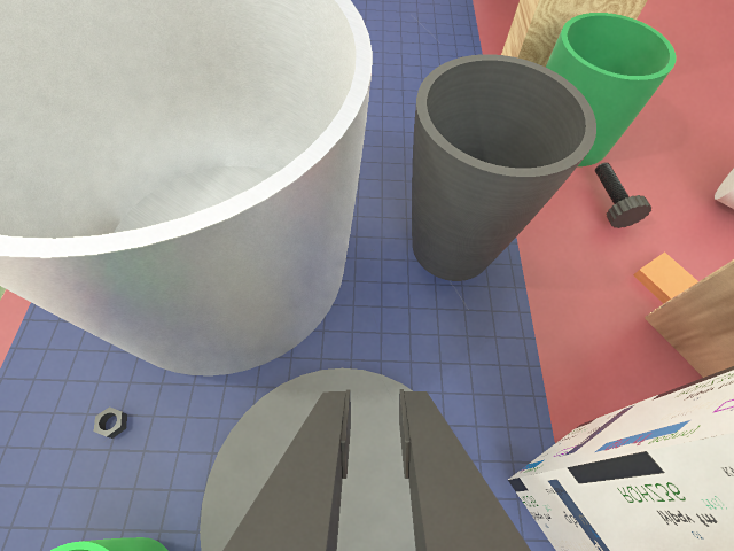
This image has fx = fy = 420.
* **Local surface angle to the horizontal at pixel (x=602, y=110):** 89°
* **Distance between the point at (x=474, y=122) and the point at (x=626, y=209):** 96 millimetres
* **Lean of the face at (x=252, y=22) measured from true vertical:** 4°
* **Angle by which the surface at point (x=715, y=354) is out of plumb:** 25°
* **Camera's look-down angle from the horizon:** 60°
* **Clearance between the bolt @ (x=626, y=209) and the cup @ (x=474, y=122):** 61 millimetres
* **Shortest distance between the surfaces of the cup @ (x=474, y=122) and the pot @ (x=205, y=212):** 18 millimetres
